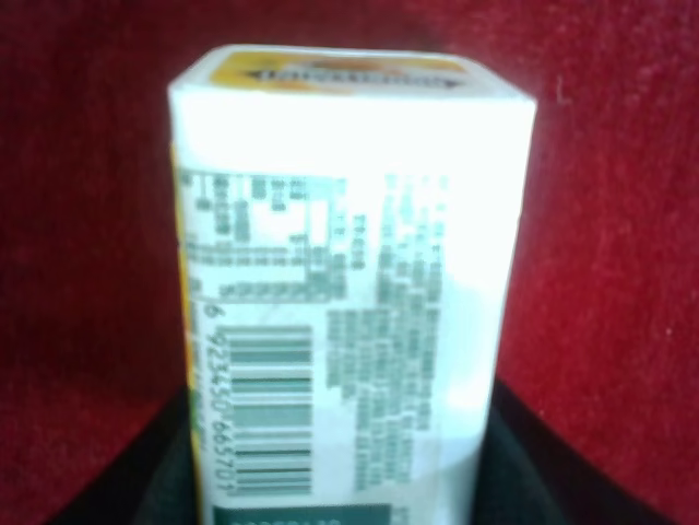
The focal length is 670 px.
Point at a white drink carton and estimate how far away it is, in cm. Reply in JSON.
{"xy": [350, 272], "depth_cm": 8.4}
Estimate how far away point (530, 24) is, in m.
0.114
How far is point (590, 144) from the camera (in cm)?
12.3
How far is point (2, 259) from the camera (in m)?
0.119
